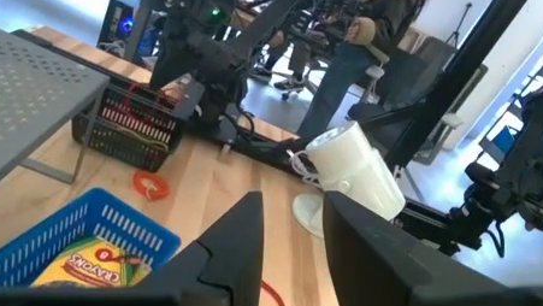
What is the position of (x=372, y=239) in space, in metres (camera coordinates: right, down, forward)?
(0.019, 0.017, 0.076)

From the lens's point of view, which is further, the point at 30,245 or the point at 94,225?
the point at 94,225

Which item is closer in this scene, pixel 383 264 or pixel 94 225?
pixel 383 264

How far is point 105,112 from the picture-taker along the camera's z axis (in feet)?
2.054

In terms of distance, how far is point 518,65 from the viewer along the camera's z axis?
13.577 ft

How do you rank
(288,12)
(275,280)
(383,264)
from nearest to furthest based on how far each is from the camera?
(383,264), (275,280), (288,12)

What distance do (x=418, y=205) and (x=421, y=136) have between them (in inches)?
7.69

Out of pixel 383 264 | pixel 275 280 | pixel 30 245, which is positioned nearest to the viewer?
pixel 383 264

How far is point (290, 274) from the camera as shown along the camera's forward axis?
0.534 m

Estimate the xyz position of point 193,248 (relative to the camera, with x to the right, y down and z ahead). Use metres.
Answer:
(-0.014, 0.017, 0.072)

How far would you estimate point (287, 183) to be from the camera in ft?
2.400

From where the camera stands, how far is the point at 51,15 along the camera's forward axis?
2757mm

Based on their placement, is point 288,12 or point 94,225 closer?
point 94,225

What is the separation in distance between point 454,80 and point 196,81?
450mm

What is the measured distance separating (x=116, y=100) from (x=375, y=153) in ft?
1.384

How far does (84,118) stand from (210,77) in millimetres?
225

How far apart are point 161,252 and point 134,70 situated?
519 millimetres

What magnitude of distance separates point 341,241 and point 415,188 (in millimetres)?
3337

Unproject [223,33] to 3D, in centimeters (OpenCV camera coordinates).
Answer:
(-7.0, -17.5, 56.1)

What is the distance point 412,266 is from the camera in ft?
0.215

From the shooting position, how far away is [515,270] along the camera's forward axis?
9.303 ft

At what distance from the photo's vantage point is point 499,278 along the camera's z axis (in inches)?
104.10

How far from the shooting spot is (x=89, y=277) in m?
0.363
